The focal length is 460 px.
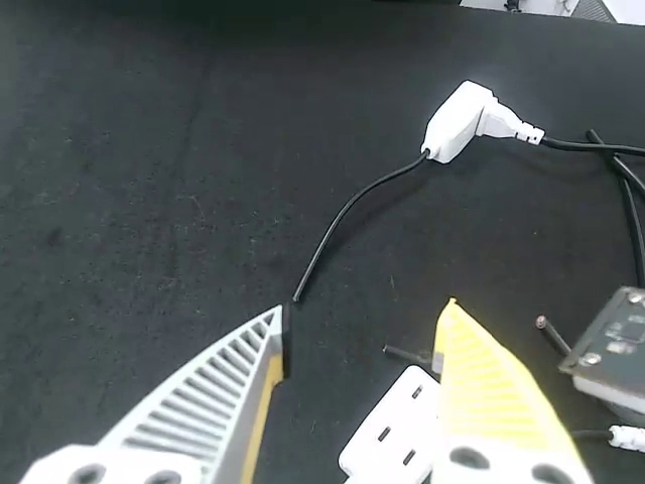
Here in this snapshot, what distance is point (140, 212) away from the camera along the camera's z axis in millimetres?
250

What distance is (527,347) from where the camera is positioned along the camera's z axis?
22.3 centimetres

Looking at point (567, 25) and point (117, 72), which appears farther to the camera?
point (567, 25)

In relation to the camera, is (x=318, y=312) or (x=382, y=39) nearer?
(x=318, y=312)

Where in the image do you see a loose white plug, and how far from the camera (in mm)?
(458, 119), 277 mm

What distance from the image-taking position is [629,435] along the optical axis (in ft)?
0.64

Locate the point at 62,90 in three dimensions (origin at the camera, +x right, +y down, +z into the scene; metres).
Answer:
(-0.162, -0.095, 0.300)

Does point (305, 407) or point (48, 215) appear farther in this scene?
point (48, 215)

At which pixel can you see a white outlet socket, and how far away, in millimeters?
[388,444], 176 millimeters

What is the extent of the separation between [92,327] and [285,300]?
90 mm

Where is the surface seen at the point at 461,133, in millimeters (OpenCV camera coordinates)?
(90, -62, 276)

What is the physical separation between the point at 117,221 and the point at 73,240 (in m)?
0.02

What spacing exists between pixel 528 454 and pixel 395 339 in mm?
149

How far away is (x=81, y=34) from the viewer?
0.34 meters

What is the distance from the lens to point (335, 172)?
0.28 m

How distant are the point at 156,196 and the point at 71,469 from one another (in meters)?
0.20

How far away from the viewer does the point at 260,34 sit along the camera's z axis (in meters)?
0.35

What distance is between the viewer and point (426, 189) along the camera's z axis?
275mm

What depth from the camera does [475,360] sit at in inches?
3.76
